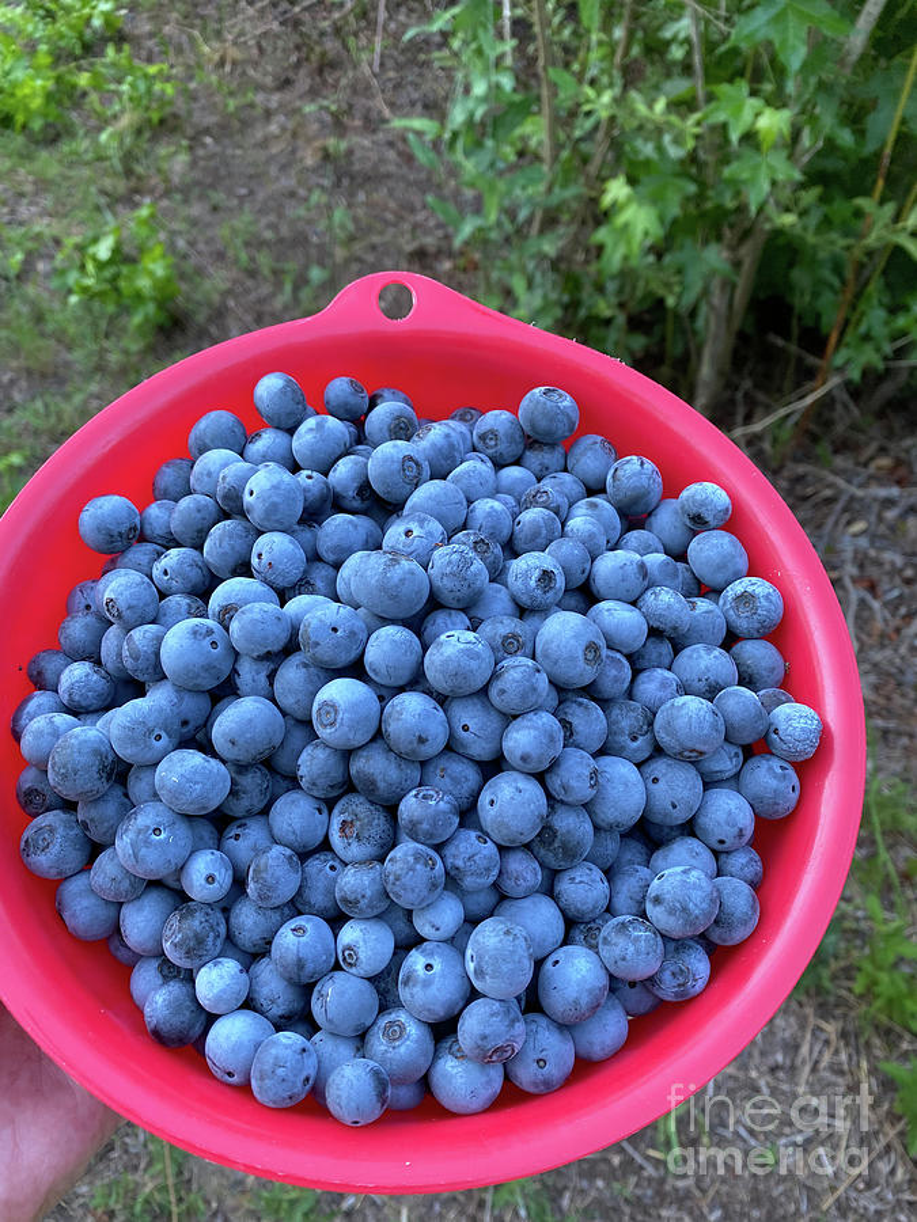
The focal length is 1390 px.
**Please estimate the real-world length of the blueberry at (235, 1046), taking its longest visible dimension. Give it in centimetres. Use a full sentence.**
Tip to tip, the blueberry at (235, 1046) measures about 1.5 cm.

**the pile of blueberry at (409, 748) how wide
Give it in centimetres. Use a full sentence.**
For the pile of blueberry at (409, 748), the width is 17.1 cm.

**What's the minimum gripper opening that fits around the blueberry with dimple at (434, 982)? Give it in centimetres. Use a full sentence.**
The breadth of the blueberry with dimple at (434, 982) is about 1.6 cm.

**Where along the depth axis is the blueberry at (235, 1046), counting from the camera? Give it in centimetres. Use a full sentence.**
Looking through the camera, the blueberry at (235, 1046) is about 27.9 cm away.

